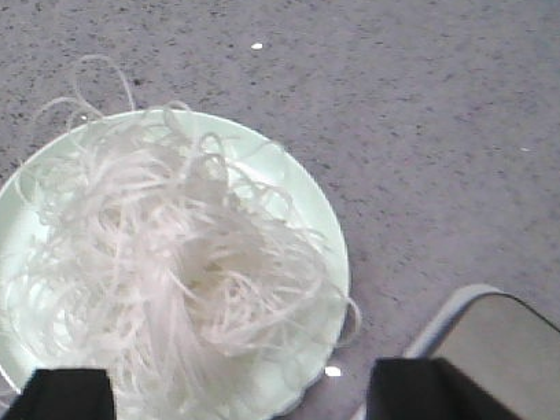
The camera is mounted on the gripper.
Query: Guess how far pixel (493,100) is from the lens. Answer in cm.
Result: About 44.4 cm.
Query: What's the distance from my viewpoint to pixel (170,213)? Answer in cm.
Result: About 26.4 cm.
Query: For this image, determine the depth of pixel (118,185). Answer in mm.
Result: About 280 mm.
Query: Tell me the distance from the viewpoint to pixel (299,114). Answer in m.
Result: About 0.411 m.
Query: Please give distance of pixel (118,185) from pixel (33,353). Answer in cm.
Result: About 9.1 cm.
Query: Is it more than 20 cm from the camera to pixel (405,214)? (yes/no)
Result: Yes.
